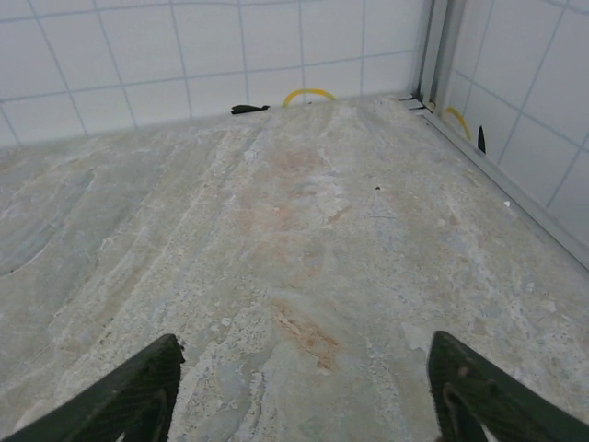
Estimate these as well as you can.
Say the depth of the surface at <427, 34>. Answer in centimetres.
Approximately 44.3 cm.
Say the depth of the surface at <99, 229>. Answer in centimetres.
Around 28.6 cm.
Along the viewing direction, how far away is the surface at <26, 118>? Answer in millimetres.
Somewhere near 422 mm.
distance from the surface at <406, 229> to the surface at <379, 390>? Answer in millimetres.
Estimated: 125 mm.
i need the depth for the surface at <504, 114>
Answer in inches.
The surface at <504, 114> sits about 15.2 in away.
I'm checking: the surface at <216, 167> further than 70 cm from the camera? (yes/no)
no
